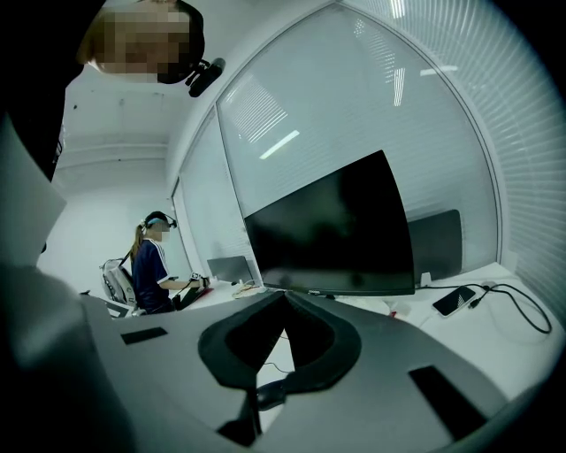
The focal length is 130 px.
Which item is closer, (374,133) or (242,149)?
(374,133)

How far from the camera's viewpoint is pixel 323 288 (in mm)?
418

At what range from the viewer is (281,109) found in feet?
1.88

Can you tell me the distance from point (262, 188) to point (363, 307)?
0.72 m

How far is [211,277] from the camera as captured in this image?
4.918 feet

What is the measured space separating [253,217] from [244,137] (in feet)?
1.87

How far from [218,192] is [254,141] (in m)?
0.54

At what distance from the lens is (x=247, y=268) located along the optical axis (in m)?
0.92

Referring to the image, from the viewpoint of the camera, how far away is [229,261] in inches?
41.84

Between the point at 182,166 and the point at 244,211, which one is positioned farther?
the point at 182,166

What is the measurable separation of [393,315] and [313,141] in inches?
28.11

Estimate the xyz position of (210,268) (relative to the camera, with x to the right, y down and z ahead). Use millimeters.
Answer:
(-876, 513, 1400)

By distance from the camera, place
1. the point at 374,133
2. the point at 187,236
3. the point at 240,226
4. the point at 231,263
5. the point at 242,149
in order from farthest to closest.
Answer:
the point at 187,236 > the point at 231,263 > the point at 240,226 > the point at 242,149 > the point at 374,133

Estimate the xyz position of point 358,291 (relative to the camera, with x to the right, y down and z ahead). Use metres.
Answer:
(0.214, 0.195, 0.338)

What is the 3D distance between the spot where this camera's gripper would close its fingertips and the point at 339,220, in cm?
29.5

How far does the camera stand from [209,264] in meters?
1.40

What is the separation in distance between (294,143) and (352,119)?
279mm

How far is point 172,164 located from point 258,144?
2275 mm

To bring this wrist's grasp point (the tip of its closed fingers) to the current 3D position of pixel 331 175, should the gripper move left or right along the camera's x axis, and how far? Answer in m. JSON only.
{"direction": "right", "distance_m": 0.134}

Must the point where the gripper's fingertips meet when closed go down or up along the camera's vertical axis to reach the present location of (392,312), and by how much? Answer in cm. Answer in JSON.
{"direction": "down", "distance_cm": 22.2}

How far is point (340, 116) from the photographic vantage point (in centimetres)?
43.1

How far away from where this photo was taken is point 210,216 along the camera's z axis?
119.1 cm

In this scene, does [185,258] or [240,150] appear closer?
[240,150]

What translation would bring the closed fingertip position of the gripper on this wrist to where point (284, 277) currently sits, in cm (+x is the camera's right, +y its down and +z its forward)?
(0.4, 16.7, 42.7)

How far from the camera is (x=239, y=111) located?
756 millimetres

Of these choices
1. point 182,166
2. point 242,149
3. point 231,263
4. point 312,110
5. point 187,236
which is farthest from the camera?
point 187,236

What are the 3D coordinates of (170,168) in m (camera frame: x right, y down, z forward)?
(-2.145, -1.047, 1.934)
